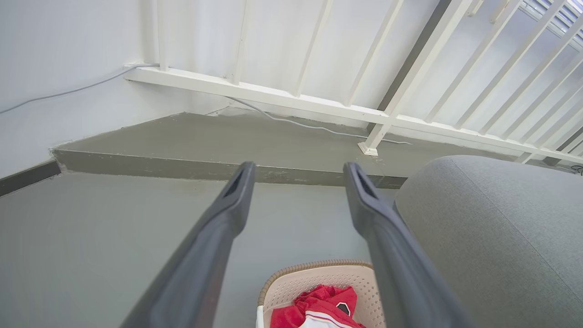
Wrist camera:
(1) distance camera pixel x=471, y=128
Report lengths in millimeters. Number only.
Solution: 985
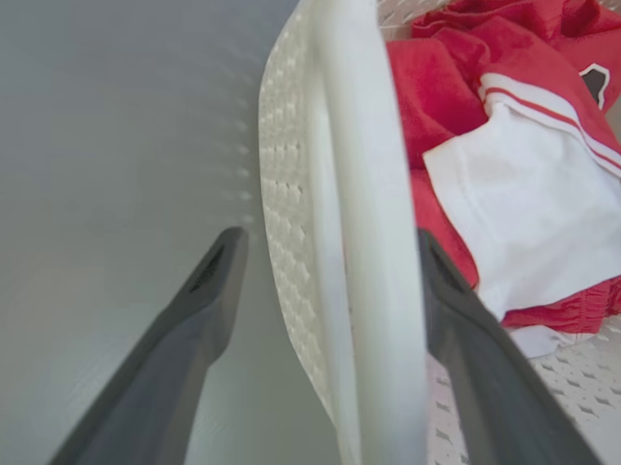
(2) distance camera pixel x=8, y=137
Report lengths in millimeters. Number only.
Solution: 163
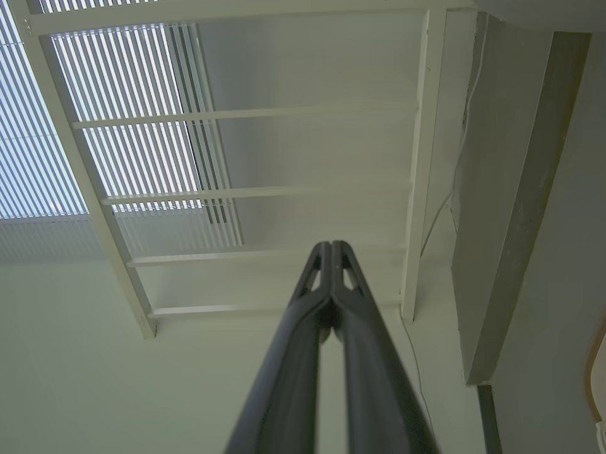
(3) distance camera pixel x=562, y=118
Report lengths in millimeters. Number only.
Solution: 526
